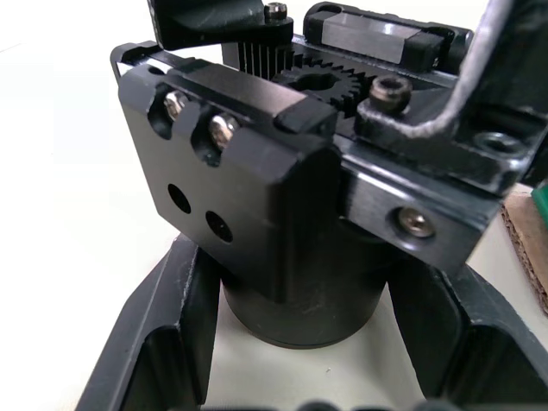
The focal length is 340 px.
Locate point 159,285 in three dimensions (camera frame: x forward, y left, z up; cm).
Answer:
(6.5, 2.2, -1.5)

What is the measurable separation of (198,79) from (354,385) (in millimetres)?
76

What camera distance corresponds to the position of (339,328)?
3.07 inches

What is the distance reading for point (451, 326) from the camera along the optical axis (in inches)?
2.41

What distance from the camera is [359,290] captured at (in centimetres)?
7.1

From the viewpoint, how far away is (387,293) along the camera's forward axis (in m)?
0.096

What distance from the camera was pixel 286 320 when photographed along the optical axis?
0.073 metres

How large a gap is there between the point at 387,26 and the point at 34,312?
114 mm

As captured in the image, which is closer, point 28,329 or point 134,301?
point 134,301

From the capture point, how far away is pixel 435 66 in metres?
0.067

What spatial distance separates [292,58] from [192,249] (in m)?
0.046

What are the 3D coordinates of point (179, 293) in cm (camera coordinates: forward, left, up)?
(6.3, 1.8, -1.6)

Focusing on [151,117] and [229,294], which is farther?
[229,294]

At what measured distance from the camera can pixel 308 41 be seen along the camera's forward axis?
0.244ft

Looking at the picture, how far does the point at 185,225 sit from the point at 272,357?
1.79 inches

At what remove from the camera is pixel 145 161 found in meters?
0.061

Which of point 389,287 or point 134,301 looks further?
point 389,287

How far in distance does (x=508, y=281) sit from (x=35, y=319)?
0.450 ft

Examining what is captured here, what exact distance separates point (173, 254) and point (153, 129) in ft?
0.091

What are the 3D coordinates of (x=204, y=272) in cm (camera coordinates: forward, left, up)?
(7.1, 1.4, -1.4)

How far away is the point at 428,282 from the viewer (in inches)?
2.69
